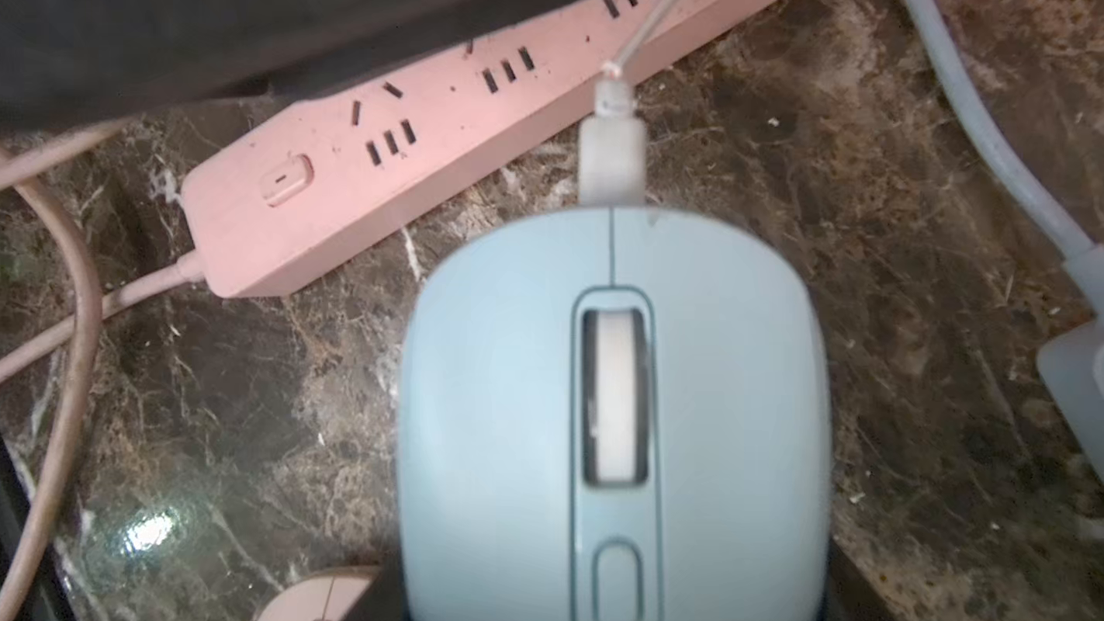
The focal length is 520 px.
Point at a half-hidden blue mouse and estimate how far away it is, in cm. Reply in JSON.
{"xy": [617, 419], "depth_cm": 6.5}
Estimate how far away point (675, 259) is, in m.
0.069
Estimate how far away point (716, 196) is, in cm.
17.2
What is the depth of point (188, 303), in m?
0.199
